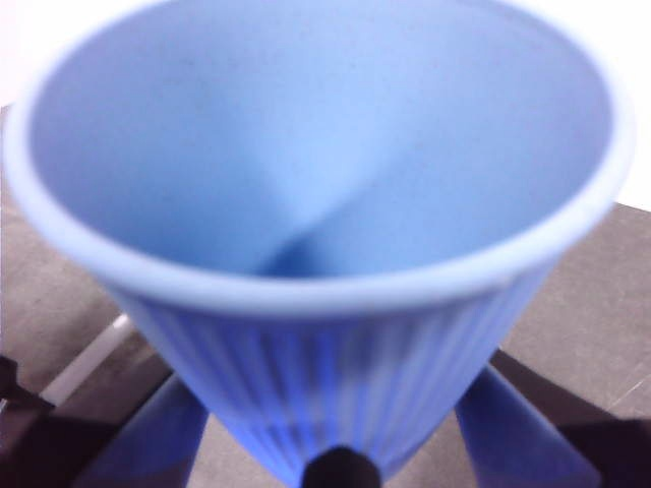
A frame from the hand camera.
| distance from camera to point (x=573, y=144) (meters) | 0.066 |
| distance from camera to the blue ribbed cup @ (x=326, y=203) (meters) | 0.115 |
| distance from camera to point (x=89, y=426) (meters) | 0.068 |
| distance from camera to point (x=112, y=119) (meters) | 0.077 |
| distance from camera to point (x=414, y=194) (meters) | 0.105 |
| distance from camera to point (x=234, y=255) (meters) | 0.114 |
